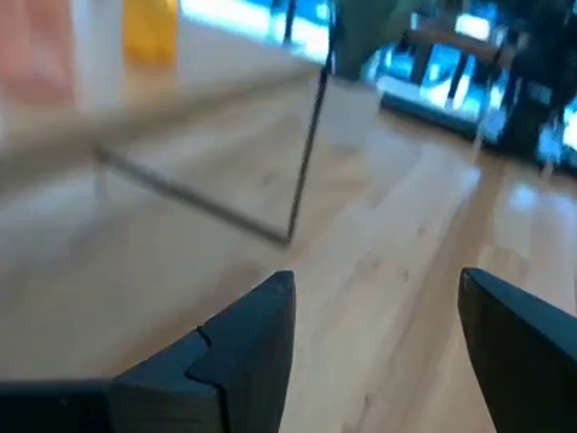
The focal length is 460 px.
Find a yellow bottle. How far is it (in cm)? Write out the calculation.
Position in the image: (140, 13)
Opposite edges: (124, 7), (177, 7)
Apparent size = 177 - 124 = 53 px
True size ≈ 2.2 cm
Distance from the camera = focal length * true size / apparent size = 460 * 2.2 / 53 = 19.1 cm
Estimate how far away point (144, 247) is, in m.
0.330
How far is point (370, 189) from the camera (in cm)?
49.4
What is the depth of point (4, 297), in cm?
26.4
